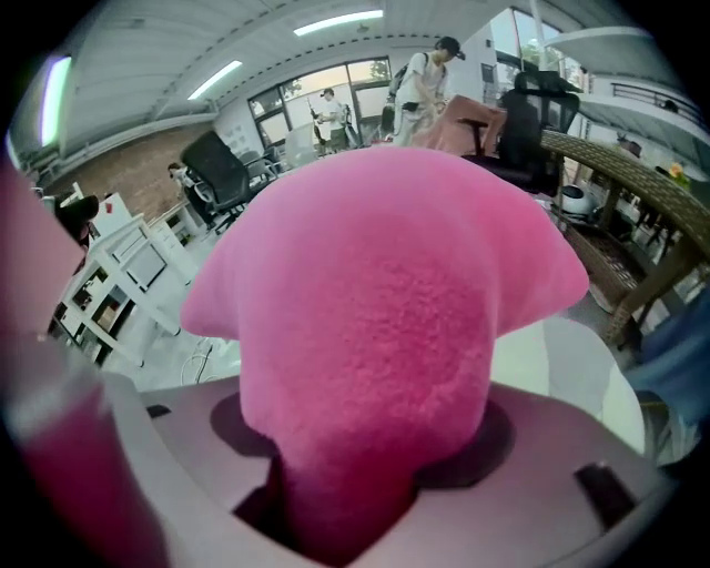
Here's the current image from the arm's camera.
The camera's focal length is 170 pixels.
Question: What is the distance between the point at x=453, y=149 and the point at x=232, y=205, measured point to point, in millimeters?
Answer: 1781mm

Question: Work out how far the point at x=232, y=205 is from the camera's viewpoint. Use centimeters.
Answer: 108cm

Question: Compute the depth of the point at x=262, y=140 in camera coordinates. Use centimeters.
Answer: 345cm

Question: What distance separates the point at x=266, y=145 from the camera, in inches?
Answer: 143in

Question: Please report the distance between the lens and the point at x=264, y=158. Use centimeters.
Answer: 108cm

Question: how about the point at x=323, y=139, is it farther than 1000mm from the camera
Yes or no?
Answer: Yes

